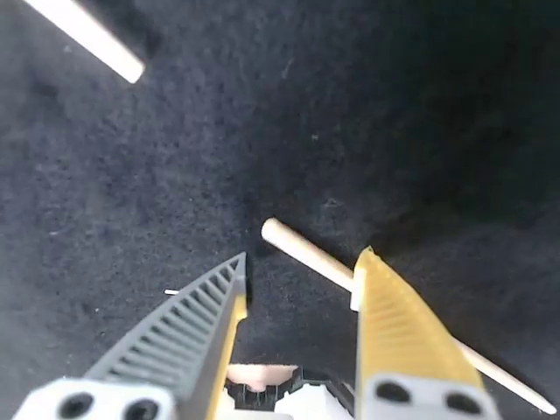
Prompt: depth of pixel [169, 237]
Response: roughly 13.4 centimetres

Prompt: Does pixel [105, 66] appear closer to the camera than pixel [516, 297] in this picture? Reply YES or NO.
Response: YES

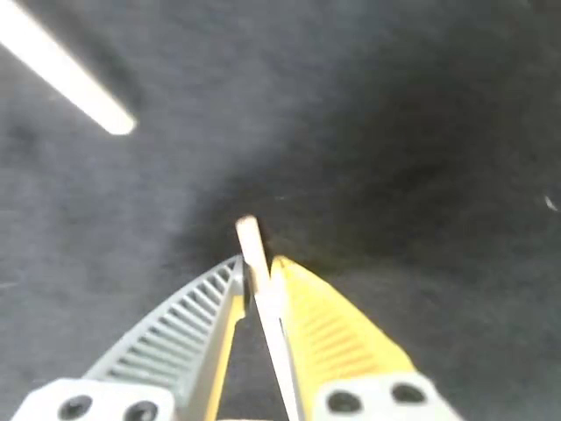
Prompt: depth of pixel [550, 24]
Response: roughly 9.3 centimetres

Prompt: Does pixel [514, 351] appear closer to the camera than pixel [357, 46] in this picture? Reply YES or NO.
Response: NO

